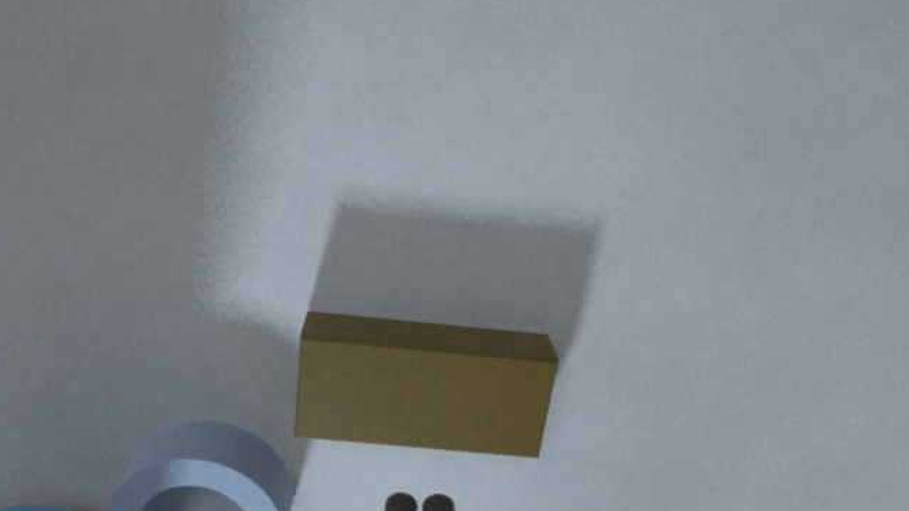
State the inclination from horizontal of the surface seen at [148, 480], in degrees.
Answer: 0
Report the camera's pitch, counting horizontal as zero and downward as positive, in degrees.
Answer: 71
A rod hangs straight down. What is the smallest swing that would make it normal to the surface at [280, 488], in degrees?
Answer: 90
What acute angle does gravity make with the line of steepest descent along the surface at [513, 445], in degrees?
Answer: 90
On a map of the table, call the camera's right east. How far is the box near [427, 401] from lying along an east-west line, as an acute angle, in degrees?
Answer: 7
